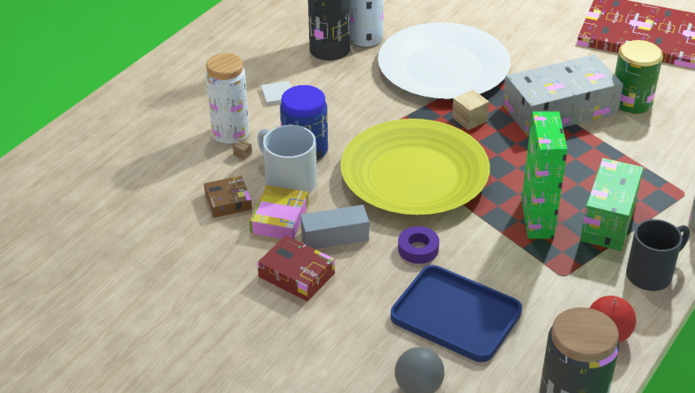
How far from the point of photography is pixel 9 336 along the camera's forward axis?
5.419 ft

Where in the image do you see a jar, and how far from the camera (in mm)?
[227, 98], 1901 mm

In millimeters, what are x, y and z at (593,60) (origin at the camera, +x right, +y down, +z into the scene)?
(429, -236, 2033)

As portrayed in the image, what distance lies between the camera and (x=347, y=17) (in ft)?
6.943

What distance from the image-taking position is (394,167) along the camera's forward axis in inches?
75.43

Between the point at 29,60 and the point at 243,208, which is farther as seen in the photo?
the point at 29,60

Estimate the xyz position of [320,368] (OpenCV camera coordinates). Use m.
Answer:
(-0.037, 0.236, 1.605)

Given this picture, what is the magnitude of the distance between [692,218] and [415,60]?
605 millimetres

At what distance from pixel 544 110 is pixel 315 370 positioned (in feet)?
2.105

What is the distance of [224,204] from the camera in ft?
5.986

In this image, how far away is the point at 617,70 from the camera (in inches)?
78.58

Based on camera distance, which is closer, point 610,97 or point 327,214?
point 327,214

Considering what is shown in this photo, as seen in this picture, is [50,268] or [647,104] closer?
[50,268]

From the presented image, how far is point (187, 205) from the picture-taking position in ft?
6.088

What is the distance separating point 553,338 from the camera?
1.447 metres

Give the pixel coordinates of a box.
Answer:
(279, 212)

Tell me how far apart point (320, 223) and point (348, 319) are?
17.1 centimetres

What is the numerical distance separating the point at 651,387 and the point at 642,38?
2.556ft

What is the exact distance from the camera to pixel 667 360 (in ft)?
8.356
